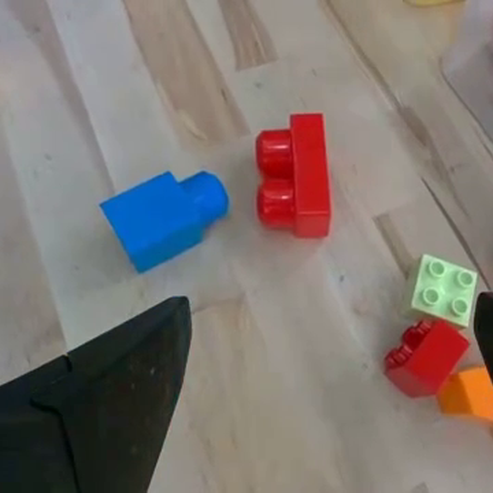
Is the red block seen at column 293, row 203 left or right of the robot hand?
Left.
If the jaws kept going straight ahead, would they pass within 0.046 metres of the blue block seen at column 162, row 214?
Nope.
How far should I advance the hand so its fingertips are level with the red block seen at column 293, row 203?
12.9 centimetres.
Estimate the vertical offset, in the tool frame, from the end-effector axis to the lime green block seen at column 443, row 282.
Down by 4.6 centimetres.
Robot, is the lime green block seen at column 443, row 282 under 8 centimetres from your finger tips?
Nope.
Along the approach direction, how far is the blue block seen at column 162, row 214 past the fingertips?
11.2 centimetres.
